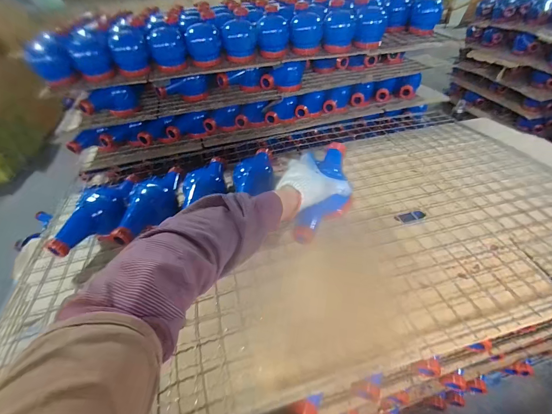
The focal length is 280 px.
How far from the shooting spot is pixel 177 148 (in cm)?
85.5

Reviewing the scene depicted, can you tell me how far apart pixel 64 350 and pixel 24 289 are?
51.2 cm

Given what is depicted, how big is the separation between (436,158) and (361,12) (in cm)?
45.3

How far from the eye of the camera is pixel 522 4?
4.058ft

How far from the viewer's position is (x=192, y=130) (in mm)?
841

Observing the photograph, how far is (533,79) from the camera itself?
1187 millimetres

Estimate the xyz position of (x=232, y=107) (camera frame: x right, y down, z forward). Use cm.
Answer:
(-13.7, -31.1, 87.5)

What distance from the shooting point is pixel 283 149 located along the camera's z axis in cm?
81.5

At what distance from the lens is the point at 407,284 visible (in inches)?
18.16

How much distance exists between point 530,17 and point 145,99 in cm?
160.8

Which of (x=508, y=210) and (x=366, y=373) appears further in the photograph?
(x=508, y=210)

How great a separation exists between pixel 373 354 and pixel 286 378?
4.98 inches

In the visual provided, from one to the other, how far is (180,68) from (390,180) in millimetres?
619

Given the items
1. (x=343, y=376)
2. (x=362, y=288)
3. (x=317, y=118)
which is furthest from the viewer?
(x=317, y=118)

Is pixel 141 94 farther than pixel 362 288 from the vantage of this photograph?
Yes

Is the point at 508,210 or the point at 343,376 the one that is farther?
the point at 508,210

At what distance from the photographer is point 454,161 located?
0.708 metres

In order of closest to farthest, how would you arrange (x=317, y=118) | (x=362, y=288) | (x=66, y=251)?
(x=362, y=288) < (x=66, y=251) < (x=317, y=118)

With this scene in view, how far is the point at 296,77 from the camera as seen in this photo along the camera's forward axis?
0.847m

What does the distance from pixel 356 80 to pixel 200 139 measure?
53.3 centimetres

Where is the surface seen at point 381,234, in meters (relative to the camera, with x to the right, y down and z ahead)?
(0.206, 0.053, 0.545)

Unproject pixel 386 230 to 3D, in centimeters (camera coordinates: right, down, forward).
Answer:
(22.0, 4.6, 55.3)

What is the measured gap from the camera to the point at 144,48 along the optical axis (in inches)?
26.93
